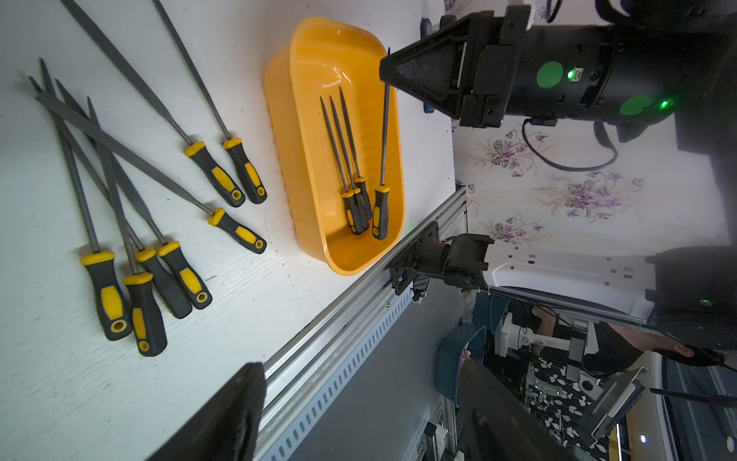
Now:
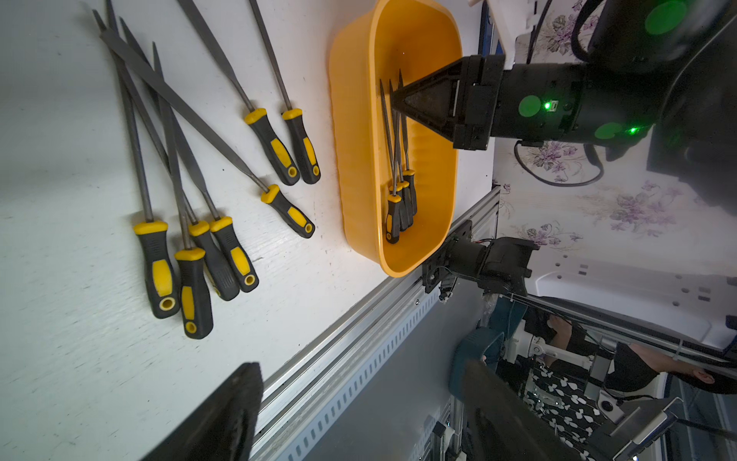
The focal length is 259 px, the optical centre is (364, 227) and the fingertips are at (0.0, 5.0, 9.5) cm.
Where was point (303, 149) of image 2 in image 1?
[245, 173]
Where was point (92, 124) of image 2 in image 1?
[35, 173]
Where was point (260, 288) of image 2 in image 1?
[215, 305]
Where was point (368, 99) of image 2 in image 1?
[296, 116]
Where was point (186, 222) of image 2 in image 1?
[132, 250]
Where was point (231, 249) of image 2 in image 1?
[180, 270]
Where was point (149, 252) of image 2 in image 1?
[97, 280]
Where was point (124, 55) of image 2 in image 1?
[61, 112]
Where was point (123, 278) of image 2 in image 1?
[75, 307]
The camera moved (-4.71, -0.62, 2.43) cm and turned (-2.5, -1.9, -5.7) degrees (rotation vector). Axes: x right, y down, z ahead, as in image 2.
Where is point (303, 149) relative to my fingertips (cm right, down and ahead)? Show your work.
Match in image 1: (245, 173)
Lens distortion: small
Corrected for the turn = (245, 173) rotated by (2.5, 1.9, 5.7) degrees = (260, 151)
Shift in x = 260 - 303 = -43 px
Pixels from centre = 260 - 364 = -104 px
Depth = (focal length * move right - pixels from centre * move ahead) / shift = (259 * (-4.71) - (-104) * 2.43) / (-43) = (-1219.89 - (-252.72)) / (-43) = -967.17 / (-43) = 22.5 cm
Right of the camera: about -5.3 cm
Down from the camera: about -6.3 cm
Offset = (right, down, depth) - fingertips = (-5.3, -6.3, 22.5) - (0.0, 5.0, 9.5) = (-5.3, -11.3, 13.0) cm
Would closing now pinch that exact spot? no
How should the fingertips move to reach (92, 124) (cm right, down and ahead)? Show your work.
Match in image 1: (35, 173)
Lens distortion: small
Corrected for the turn = (35, 173) rotated by (2.5, 1.9, 5.7) degrees = (60, 132)
Shift in x = 60 - 92 = -32 px
Pixels from centre = 60 - 364 = -304 px
Depth = (focal length * move right - pixels from centre * move ahead) / shift = (259 * (-4.71) - (-304) * 2.43) / (-32) = (-1219.89 - (-738.72)) / (-32) = -481.17 / (-32) = 15.0 cm
Right of the camera: about -15.8 cm
Down from the camera: about -5.6 cm
Offset = (right, down, depth) - fingertips = (-15.8, -5.6, 15.0) - (0.0, 5.0, 9.5) = (-15.8, -10.6, 5.5) cm
Would closing now pinch that exact spot? no
